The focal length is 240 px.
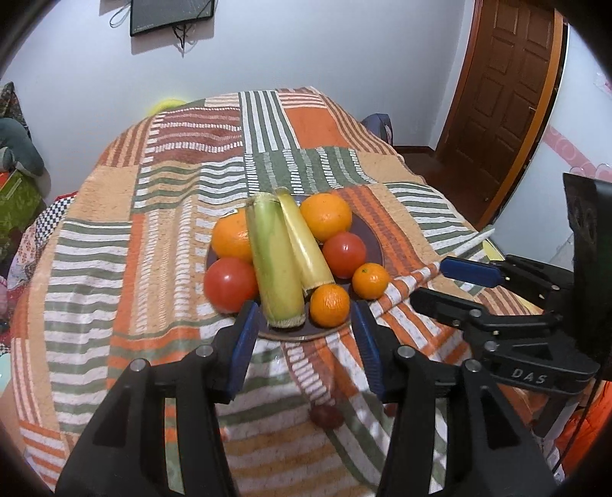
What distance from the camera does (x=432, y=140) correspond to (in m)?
1.866

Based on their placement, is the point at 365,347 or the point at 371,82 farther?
the point at 371,82

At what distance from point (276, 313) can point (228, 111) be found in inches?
18.85

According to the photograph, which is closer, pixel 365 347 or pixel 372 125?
pixel 365 347

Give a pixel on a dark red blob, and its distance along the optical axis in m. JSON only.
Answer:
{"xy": [326, 416], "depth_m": 0.143}

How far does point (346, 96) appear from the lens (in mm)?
1285

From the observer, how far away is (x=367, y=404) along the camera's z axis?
0.158m

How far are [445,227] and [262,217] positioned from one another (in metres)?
0.296

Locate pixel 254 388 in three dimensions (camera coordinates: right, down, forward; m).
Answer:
(-0.042, 0.116, 0.163)

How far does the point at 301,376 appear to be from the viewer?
0.590ft

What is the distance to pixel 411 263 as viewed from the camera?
0.878 feet

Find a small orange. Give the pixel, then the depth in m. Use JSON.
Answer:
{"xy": [330, 306], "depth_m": 0.189}

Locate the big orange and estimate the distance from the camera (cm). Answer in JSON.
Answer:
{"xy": [232, 239], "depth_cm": 21.7}

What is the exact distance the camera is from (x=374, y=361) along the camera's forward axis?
75mm

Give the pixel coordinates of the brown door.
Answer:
(505, 96)

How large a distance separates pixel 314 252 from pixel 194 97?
1.205m

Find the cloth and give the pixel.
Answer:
(92, 268)

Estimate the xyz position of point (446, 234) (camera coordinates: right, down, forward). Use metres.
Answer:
(0.216, -0.019, 0.317)

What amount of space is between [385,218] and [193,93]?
1.173 m

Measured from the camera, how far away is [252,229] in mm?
193

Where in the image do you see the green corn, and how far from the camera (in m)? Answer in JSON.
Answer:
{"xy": [274, 260], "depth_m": 0.188}

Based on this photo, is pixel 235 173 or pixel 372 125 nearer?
pixel 235 173

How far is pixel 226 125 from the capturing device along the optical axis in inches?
16.92
